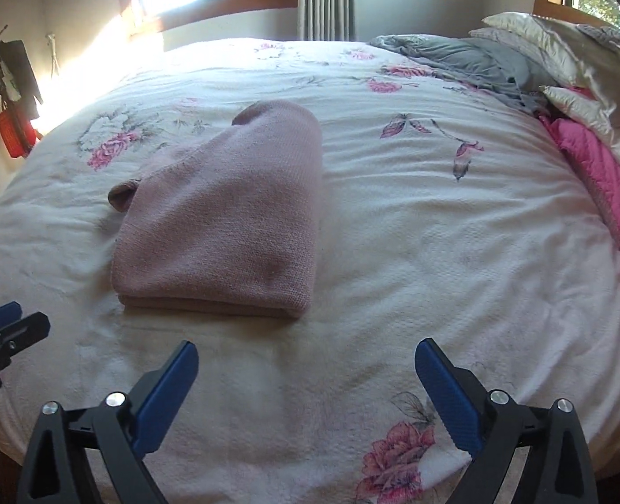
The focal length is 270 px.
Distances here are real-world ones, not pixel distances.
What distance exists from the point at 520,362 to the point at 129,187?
1.536 ft

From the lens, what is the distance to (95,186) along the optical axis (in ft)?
1.030

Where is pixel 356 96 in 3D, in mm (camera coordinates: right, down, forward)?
(92, -304, 462)

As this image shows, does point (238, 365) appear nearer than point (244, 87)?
Yes

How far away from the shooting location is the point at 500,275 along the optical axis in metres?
0.245

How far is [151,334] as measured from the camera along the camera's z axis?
0.220m

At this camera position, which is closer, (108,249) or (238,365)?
(238,365)

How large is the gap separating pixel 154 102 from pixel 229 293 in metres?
0.541

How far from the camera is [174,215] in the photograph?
246 millimetres

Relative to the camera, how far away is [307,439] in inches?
6.90

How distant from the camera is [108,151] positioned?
0.367m

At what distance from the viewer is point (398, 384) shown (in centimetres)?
19.5

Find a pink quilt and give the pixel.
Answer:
[606, 175]

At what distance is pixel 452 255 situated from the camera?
262mm

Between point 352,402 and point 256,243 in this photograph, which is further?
point 256,243

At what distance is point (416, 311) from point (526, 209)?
26.8 cm

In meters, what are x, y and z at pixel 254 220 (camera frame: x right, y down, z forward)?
(-0.052, -0.030, 0.249)

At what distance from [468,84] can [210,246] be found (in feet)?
2.607
